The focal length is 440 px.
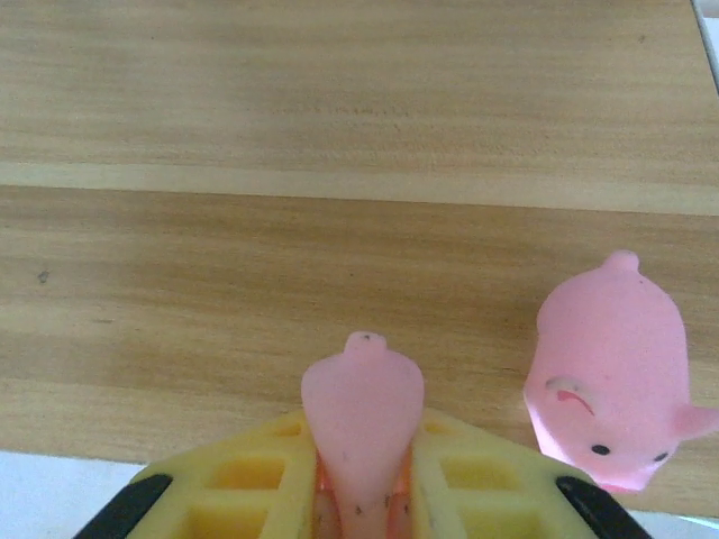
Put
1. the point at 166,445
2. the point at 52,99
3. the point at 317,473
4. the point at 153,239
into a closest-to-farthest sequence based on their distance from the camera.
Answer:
1. the point at 317,473
2. the point at 166,445
3. the point at 153,239
4. the point at 52,99

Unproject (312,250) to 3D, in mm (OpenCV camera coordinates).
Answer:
(-13, -5, 129)

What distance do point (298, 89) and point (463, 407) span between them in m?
0.115

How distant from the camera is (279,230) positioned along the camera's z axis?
132mm

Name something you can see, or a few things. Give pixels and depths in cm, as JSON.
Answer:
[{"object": "shelf", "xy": [226, 258], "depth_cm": 12.9}]

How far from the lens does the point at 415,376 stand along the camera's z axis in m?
0.083

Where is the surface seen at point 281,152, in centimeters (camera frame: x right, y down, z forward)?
(-2.4, -3.8, 14.2)

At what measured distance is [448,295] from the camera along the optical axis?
0.121 m

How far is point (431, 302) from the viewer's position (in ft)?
0.397

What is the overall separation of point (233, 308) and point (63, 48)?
0.129m

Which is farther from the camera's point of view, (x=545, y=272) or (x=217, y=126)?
(x=217, y=126)

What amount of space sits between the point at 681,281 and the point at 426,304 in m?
0.070

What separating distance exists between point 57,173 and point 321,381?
0.123 meters

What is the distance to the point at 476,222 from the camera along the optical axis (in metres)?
0.129

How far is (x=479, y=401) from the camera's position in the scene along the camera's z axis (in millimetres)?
111

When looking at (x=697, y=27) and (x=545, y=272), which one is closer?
(x=545, y=272)

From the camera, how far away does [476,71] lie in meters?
0.151

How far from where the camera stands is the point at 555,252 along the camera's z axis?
0.124 meters
